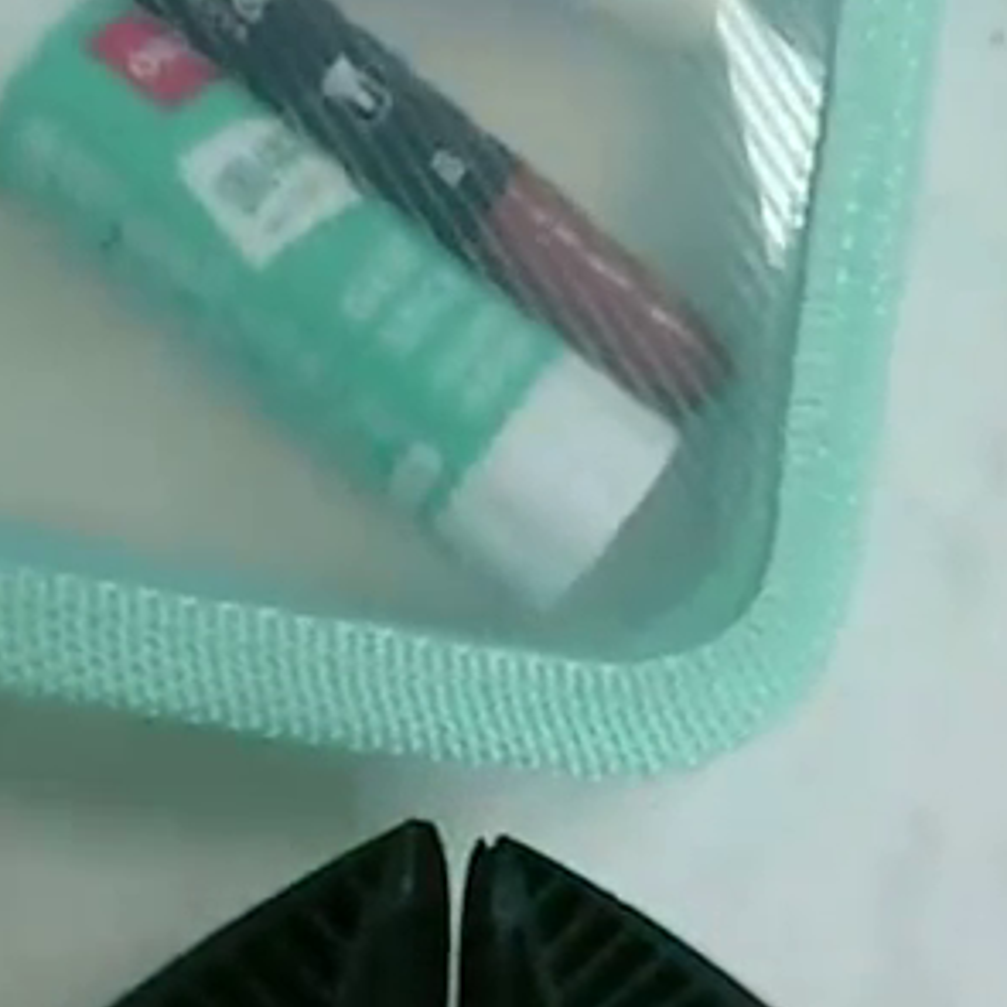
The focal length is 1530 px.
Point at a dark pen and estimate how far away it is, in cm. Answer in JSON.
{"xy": [407, 151], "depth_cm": 15.9}
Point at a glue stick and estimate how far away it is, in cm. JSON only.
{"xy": [220, 237], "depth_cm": 15.4}
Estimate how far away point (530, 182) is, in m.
0.162
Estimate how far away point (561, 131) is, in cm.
17.6
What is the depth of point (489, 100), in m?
0.175
